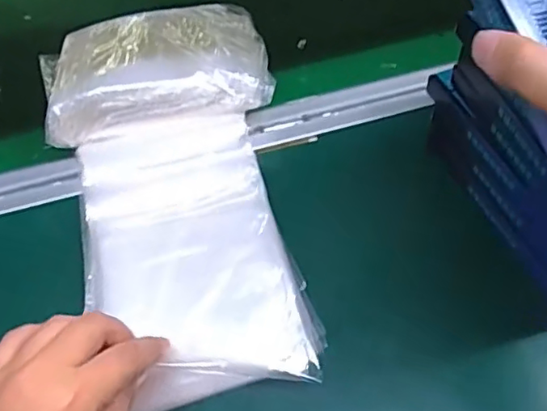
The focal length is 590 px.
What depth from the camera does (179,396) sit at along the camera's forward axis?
13.35 inches

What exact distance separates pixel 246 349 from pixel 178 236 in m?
0.09

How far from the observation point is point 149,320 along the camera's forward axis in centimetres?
35.4

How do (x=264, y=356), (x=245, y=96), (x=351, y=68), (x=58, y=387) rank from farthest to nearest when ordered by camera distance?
(x=351, y=68)
(x=245, y=96)
(x=264, y=356)
(x=58, y=387)

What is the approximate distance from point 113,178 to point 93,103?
6.0 centimetres

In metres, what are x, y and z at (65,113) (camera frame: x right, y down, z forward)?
(-0.155, -0.068, 0.438)

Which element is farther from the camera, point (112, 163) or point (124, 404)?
point (112, 163)

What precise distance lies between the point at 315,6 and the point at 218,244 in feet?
1.03

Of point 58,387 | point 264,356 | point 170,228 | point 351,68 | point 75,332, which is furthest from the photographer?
point 351,68

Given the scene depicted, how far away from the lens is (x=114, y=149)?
0.45m

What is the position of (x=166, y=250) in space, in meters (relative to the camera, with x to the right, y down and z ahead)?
(-0.071, 0.030, 0.390)

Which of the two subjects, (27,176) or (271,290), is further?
(27,176)

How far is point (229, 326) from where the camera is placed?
35.8 cm

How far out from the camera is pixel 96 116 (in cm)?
44.6

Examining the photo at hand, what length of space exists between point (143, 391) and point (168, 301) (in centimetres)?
5.6

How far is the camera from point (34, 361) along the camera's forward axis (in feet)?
0.91

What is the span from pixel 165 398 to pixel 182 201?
136 mm

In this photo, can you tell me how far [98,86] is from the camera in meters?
0.44

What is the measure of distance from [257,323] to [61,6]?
444 mm

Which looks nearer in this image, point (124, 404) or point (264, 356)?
point (124, 404)

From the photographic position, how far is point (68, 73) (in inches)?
18.12

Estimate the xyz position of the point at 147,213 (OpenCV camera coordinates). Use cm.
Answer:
(-8.7, 0.6, 40.8)

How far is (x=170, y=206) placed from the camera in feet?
1.34
